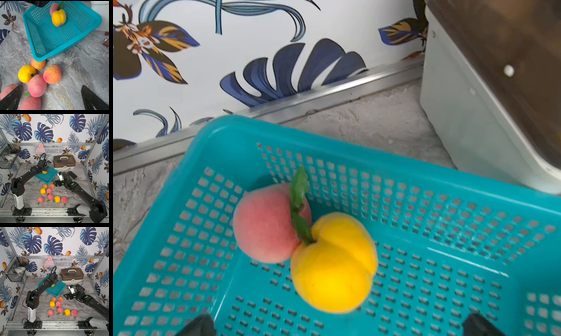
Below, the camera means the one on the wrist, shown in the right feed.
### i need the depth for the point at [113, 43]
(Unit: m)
0.292 meters.

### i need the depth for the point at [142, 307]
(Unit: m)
0.215 meters.

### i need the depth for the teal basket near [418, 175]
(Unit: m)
0.198 meters.

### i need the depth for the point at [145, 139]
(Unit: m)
0.415 meters.

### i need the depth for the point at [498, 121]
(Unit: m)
0.181 meters.

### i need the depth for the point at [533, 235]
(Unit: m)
0.196 meters.

